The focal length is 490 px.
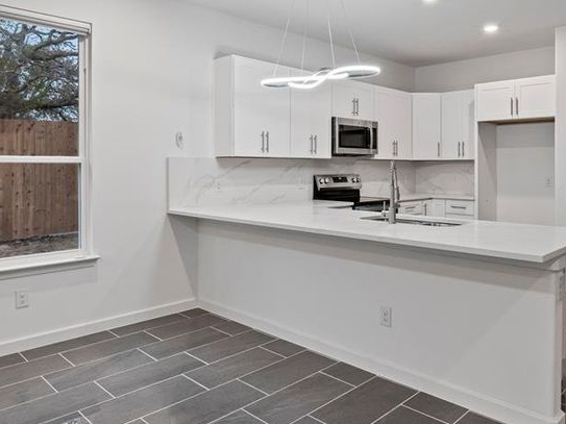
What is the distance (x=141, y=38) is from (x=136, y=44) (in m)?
0.07

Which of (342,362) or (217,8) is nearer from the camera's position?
(342,362)

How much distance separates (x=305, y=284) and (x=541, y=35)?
367 centimetres

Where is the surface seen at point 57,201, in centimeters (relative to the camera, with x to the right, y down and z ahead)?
(-160, -8, 369)

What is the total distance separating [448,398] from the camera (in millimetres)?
2492

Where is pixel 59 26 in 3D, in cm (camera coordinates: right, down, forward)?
(-155, -131, 354)

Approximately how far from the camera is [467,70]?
19.3ft

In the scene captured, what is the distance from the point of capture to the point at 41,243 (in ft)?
11.9

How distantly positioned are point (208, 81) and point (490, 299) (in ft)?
9.90

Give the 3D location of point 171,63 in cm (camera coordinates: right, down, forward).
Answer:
(-90, -123, 405)

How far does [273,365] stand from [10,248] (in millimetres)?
1951

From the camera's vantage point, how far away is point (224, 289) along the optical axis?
406 cm

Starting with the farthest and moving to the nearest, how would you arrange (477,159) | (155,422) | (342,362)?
1. (477,159)
2. (342,362)
3. (155,422)

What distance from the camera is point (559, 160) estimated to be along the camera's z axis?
4.49 meters

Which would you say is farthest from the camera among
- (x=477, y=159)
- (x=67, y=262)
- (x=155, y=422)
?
(x=477, y=159)

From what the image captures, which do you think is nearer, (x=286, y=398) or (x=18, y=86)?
(x=286, y=398)

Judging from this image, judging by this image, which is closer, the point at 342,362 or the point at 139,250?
the point at 342,362

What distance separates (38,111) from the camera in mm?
3534

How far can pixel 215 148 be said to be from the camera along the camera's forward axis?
436cm

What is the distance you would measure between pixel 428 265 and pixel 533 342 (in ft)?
2.02

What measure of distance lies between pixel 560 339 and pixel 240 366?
5.92 feet

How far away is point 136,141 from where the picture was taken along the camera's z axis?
390 centimetres

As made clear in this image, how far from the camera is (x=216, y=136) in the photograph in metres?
4.34
